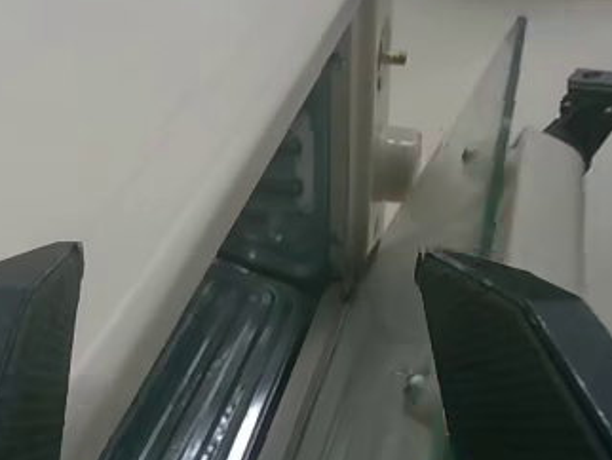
Which of the surface at 48,415 and the surface at 147,97 is the camera farther from?
Answer: the surface at 147,97
Guess how far the surface at 305,308 is from the lens. Round it.
Answer: 0.37 m
What's the straight distance from the surface at 538,405 over to the surface at 48,415? Round it.
Answer: 0.05 m
Which is the more distant of the surface at 538,405 and the surface at 61,181?
Answer: the surface at 61,181
Estimate the camera's range to the surface at 521,379. Round it.
Answer: 0.08 m
From the camera, how far is the surface at 439,255? Round it.
Answer: 0.11 m
